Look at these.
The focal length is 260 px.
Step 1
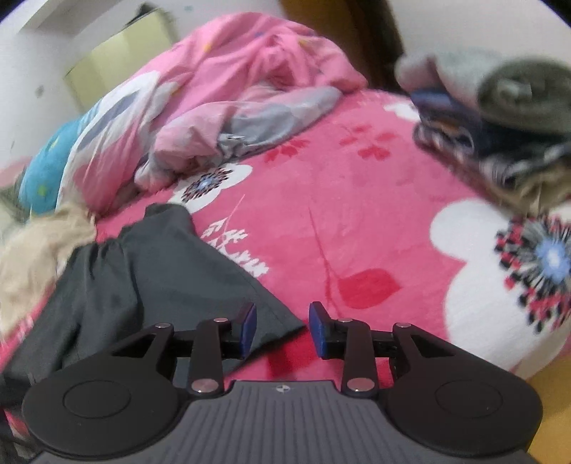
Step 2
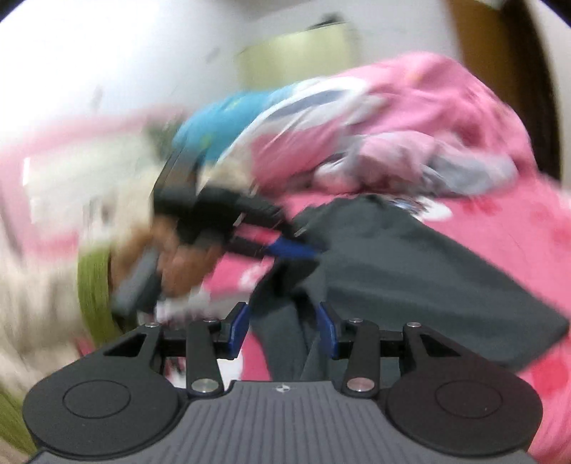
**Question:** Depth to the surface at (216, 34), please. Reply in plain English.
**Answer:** Around 1746 millimetres.

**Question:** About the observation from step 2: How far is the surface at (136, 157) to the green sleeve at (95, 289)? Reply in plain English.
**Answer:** Around 1293 millimetres.

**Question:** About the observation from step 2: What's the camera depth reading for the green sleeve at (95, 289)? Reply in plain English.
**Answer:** It's about 230 millimetres away.

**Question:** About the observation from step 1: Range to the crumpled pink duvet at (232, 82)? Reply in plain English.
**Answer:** About 730 millimetres.

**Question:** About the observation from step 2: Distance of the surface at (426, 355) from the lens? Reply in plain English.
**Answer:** About 65 millimetres from the camera.

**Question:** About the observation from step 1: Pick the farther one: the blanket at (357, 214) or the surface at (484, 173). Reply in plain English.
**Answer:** the blanket at (357, 214)

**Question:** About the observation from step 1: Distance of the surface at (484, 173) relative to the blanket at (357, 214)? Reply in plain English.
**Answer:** Looks like 149 millimetres.

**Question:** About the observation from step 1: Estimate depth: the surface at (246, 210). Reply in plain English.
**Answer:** I'd estimate 397 millimetres.

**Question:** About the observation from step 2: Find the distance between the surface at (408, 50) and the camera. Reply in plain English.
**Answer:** 1813 millimetres, roughly.

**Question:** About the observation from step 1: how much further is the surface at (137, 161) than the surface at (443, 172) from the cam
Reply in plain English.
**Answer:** 397 millimetres more distance.

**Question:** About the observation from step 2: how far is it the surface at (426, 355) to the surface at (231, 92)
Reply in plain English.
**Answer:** About 2442 millimetres, straight-line.

